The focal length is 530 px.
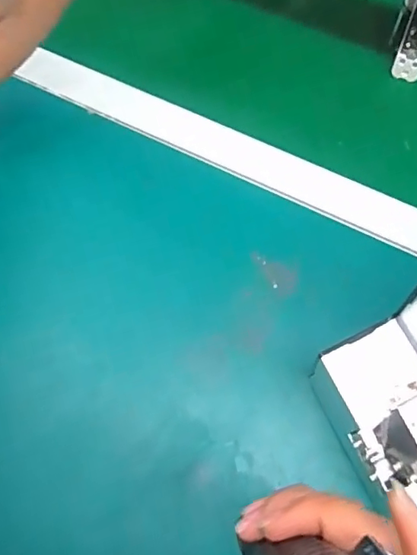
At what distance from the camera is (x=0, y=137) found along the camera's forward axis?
1.617 feet

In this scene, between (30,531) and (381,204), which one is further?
(381,204)

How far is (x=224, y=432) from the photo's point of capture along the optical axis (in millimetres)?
386

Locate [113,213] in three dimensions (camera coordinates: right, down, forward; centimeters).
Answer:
(-8.1, -6.0, 48.2)

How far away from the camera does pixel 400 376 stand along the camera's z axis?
31.3 cm

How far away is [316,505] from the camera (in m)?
0.22

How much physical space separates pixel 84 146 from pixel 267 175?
0.17 m

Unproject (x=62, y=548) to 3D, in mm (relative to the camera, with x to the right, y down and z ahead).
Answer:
(-90, 169, 372)

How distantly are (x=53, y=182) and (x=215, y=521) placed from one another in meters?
0.31

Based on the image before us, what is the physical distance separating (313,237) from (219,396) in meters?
0.14

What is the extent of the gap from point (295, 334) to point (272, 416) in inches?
2.45

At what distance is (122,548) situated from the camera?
1.200ft

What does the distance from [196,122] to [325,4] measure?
0.811ft

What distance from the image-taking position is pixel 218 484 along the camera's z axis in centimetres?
37.0

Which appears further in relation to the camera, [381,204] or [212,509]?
[381,204]

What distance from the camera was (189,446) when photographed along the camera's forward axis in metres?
0.39

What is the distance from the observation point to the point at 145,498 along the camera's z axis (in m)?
0.38

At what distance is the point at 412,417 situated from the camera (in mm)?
282

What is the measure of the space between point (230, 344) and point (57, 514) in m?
0.16

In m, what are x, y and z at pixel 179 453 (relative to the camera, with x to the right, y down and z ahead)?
(-0.017, 0.118, 0.385)
